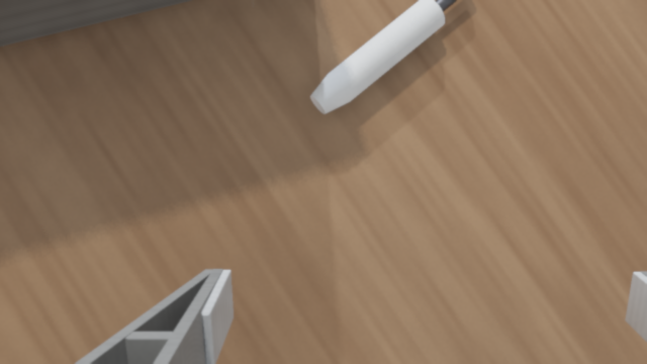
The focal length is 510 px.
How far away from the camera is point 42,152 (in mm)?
127

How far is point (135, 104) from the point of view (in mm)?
129

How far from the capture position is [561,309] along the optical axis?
0.427ft

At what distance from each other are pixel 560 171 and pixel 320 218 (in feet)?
0.210

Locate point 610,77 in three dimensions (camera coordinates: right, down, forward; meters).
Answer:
(0.077, -0.028, 0.139)

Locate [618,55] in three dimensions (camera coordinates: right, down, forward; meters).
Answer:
(0.080, -0.034, 0.140)

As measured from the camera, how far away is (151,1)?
0.126 meters

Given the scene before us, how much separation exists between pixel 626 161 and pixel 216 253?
0.110m

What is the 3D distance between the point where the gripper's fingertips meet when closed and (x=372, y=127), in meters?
0.048

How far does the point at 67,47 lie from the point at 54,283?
2.31 inches

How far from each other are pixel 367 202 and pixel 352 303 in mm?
25

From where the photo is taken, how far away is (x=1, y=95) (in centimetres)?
12.8

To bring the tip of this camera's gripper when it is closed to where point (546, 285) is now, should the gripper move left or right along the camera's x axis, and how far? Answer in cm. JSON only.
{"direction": "right", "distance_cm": 3.6}

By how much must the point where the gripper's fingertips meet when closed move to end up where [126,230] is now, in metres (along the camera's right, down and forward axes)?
(-0.069, -0.011, 0.022)

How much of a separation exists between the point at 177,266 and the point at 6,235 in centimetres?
4.2

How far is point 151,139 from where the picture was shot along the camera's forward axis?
129 mm

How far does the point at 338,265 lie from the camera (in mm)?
128

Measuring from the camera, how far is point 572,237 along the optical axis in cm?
13.3

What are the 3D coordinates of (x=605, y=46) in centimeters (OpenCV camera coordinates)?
(7.7, -3.7, 14.0)

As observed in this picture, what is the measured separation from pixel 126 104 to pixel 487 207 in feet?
0.313

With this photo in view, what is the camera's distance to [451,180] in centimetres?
13.2
